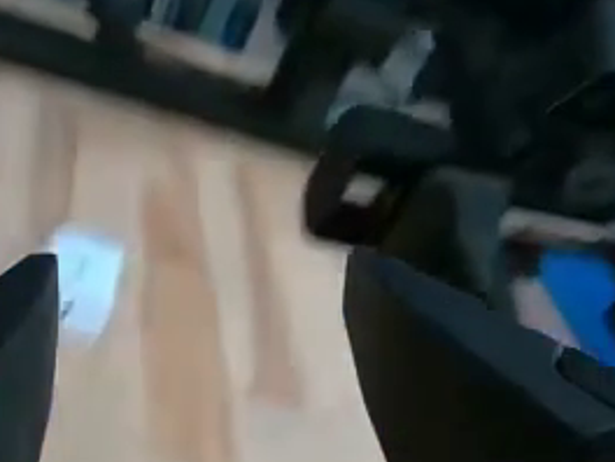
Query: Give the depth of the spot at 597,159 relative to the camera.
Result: 0.309 m
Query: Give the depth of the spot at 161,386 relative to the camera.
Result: 0.356 m
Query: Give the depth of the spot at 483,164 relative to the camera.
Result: 0.304 m
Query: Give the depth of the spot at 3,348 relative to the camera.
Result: 0.074 m
